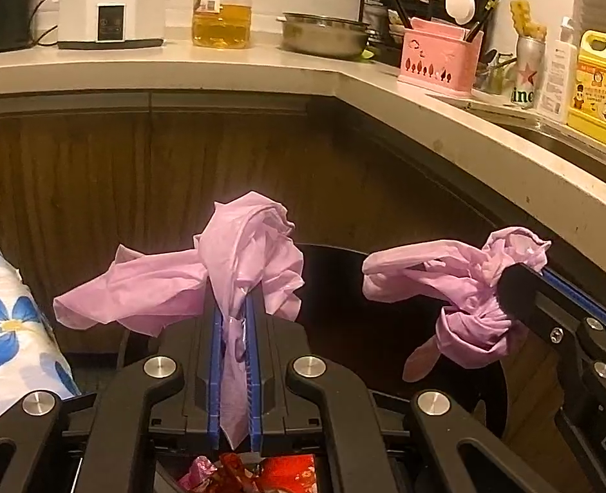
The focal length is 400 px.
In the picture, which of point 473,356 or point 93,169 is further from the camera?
point 93,169

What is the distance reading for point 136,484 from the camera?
0.05m

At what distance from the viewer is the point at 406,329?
1.006 feet

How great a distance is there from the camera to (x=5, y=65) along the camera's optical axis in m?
0.47

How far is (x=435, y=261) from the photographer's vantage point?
0.17m

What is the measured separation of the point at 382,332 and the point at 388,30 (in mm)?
1103

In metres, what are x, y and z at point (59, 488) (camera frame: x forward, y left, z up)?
(0.053, 0.041, -0.047)

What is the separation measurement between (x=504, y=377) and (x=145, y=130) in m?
0.65

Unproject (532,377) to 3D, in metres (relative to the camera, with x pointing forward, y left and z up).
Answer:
(0.358, -0.248, -0.145)

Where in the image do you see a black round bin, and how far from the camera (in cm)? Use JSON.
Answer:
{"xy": [374, 326], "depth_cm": 32.3}

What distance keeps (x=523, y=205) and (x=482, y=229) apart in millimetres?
96

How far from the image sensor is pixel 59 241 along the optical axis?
68.1cm

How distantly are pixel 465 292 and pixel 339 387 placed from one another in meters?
0.10

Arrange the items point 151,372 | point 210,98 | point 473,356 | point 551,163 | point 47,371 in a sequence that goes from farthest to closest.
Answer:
point 210,98 → point 551,163 → point 47,371 → point 473,356 → point 151,372

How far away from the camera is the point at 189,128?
66.1cm

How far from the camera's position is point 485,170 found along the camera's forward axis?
38.6 cm

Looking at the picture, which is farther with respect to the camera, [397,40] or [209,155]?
[397,40]

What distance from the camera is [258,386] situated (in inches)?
3.19
